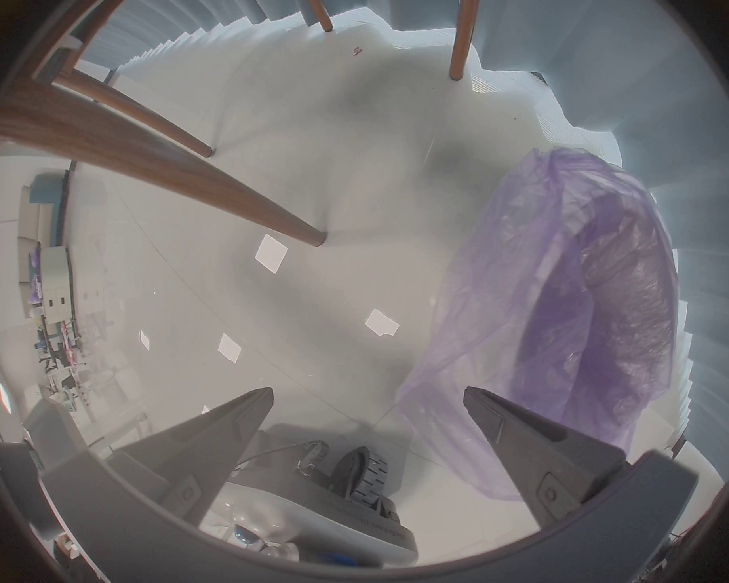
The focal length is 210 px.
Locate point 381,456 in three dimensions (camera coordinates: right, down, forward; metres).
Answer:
(0.039, 0.374, 0.386)

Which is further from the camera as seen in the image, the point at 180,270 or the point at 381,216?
the point at 180,270

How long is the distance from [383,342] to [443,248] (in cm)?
19.9

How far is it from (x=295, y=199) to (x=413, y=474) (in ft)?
2.298

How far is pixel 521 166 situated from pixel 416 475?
728mm

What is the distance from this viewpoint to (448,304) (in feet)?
1.130

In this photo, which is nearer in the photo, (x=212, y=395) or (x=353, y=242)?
(x=353, y=242)

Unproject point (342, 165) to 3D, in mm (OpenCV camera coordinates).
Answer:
(-40, -227, 334)

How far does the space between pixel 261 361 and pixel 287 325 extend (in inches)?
5.25

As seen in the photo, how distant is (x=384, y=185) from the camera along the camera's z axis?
1.075 feet

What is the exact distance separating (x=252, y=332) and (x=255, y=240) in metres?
0.207

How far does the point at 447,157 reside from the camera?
0.300m

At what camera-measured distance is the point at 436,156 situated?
304 mm

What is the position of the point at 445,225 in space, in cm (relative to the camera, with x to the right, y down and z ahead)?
(13.5, -11.0, 32.1)

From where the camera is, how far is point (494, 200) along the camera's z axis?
298mm

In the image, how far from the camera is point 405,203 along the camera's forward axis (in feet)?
1.072

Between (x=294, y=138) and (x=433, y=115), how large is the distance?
0.882 ft

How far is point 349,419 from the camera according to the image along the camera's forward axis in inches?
16.95

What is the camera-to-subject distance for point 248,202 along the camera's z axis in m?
0.158

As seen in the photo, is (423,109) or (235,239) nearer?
(423,109)

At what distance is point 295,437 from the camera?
0.465m
